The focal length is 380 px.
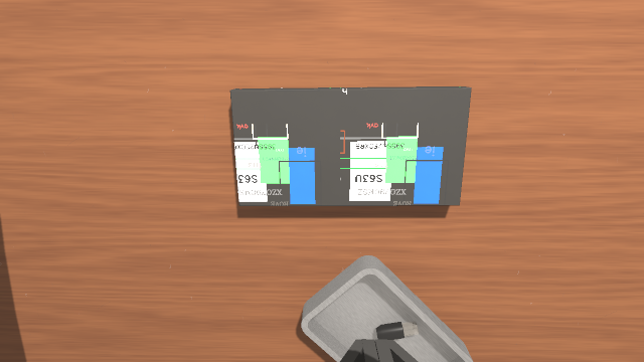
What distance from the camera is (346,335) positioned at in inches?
16.27

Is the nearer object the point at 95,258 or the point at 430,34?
the point at 430,34

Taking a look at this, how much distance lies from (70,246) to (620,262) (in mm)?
559

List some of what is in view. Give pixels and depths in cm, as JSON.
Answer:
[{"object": "tray", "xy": [375, 312], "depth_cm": 40.4}, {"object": "plug", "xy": [396, 330], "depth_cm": 39.5}, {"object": "box", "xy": [350, 146], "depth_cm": 33.3}]

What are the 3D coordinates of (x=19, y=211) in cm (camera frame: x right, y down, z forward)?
(-30.3, 3.1, 38.3)

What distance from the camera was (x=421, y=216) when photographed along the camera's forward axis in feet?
1.227

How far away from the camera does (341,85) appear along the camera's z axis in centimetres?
33.9

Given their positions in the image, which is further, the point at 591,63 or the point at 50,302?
the point at 50,302

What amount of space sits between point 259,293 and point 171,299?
9.5 centimetres

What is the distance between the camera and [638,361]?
1.372ft

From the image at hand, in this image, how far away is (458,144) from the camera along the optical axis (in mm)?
330

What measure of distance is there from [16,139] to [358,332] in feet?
1.277

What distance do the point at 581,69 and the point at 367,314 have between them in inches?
12.01

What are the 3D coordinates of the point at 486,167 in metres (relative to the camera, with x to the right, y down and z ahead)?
(0.154, -0.013, 0.358)

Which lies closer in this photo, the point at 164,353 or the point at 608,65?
the point at 608,65

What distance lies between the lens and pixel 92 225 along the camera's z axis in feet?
1.264

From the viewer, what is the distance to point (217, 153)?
360 mm

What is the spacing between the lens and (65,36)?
33.2cm
